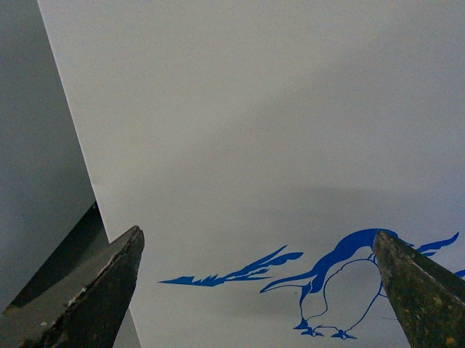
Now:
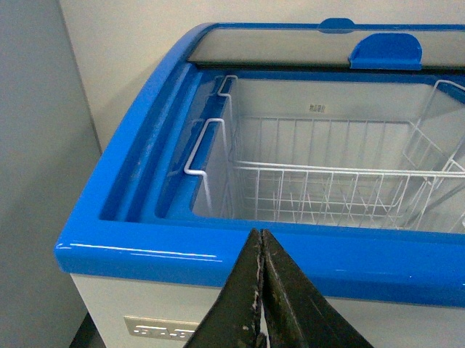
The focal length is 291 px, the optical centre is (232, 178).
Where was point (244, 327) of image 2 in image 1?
on the gripper
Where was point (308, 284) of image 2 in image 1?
on the gripper
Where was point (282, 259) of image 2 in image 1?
on the gripper
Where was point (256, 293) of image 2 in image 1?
on the gripper
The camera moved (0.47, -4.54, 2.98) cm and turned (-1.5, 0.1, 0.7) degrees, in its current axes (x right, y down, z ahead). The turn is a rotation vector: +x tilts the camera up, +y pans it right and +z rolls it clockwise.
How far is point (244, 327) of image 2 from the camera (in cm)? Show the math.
Match in image 1: it moves with the camera, so can't triangulate
Depth: about 6.0 cm
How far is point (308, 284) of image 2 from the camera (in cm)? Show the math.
Match in image 1: it moves with the camera, so can't triangulate
Depth: about 7.3 cm
